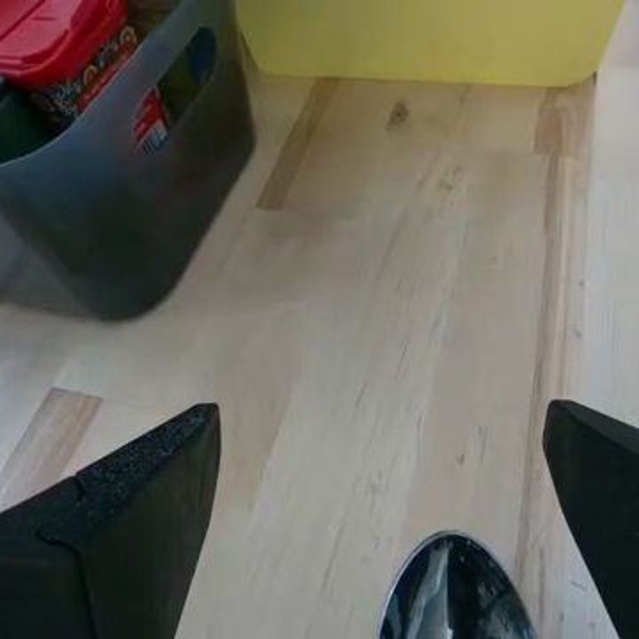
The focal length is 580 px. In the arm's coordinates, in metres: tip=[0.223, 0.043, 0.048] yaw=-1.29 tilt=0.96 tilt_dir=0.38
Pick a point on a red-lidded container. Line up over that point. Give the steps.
Red-lidded container: at (55, 45)
Going straight down, the gripper lands at: (401, 521)
Error right in the picture ~ -0.090 m
Error up in the picture ~ 0.121 m
Picture right, in the arm's axes = (cos(yaw), sin(yaw)) = (cos(-1.29), sin(-1.29)) = (0.277, -0.961)
Picture up, in the arm's axes = (-sin(yaw), cos(yaw)) = (0.961, 0.277)
Move = error right * picture right + error up * picture up = -0.090 * (0.277, -0.961) + 0.121 * (0.961, 0.277) = (0.091, 0.120) m
Goal = tip + move = (0.223, 0.043) + (0.091, 0.120) = (0.314, 0.163) m
Distance to move = sqrt(0.091**2 + 0.120**2) = 0.151 m
Lined up to begin with (within 0.02 m)? 0.151 >= 0.02, so no
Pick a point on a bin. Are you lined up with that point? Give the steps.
Bin: at (91, 210)
Going straight down, the gripper lands at: (401, 521)
Error right in the picture ~ -0.088 m
Error up in the picture ~ 0.085 m
Picture right, in the arm's axes = (cos(yaw), sin(yaw)) = (cos(-1.29), sin(-1.29)) = (0.277, -0.961)
Picture up, in the arm's axes = (-sin(yaw), cos(yaw)) = (0.961, 0.277)
Move = error right * picture right + error up * picture up = -0.088 * (0.277, -0.961) + 0.085 * (0.961, 0.277) = (0.057, 0.108) m
Goal = tip + move = (0.223, 0.043) + (0.057, 0.108) = (0.280, 0.151) m
Distance to move = sqrt(0.057**2 + 0.108**2) = 0.122 m
Lined up (within 0.02 m)? 0.122 >= 0.02, so no
